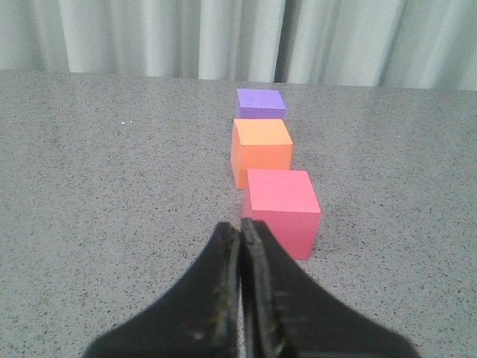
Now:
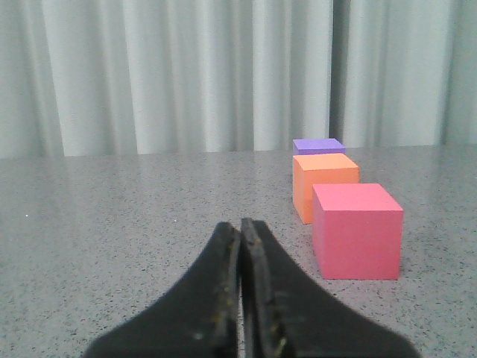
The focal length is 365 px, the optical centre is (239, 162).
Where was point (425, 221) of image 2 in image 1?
[343, 191]
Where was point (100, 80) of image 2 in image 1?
out of view
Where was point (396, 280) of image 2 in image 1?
[306, 260]
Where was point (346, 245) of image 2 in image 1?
hidden
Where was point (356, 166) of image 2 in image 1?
[291, 141]
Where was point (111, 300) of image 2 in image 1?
[49, 282]
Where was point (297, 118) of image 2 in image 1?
[246, 47]
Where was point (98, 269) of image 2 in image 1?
[34, 242]
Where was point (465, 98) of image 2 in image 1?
[411, 41]
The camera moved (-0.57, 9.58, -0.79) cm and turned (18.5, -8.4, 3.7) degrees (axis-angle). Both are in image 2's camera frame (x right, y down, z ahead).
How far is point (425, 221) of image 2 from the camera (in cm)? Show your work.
Same point in image 1: (343, 191)
Lens distortion: small
Corrected for the turn = (343, 191) rotated by (-18.5, 8.4, -3.7) degrees = (422, 313)
Disparity in y = 313 - 221 = 92 px
Pixels from centre = 313 - 162 = 151 px
Depth = (focal length * move down - pixels from centre * move ahead) / disparity = (365 * 9.58 - 151 * (-0.79)) / 92 = (3496.7 - (-119.29)) / 92 = 3615.99 / 92 = 39.3 cm
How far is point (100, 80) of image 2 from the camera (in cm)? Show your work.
Same point in image 1: out of view, so can't triangulate
Depth: about 71.5 cm
